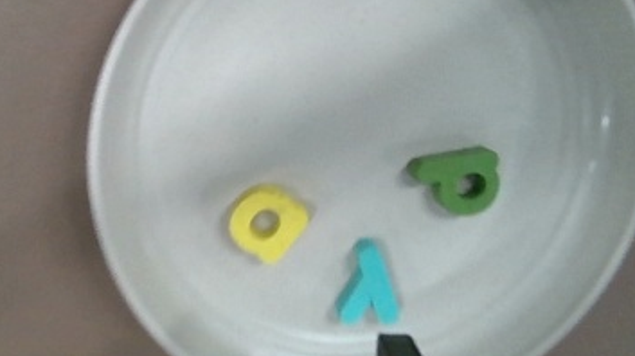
**Question:** The beige plate at (x=363, y=6) - right of the hand or not?
**Answer:** yes

**Question:** For the beige plate at (x=363, y=6), give the up-or-down offset from the gripper's boresight in the wrist image.
**Answer:** 8.1 centimeters up

**Question:** Distance the end effector must still advance to come level with the beige plate at (x=363, y=6)?
**Answer:** about 9.1 centimeters

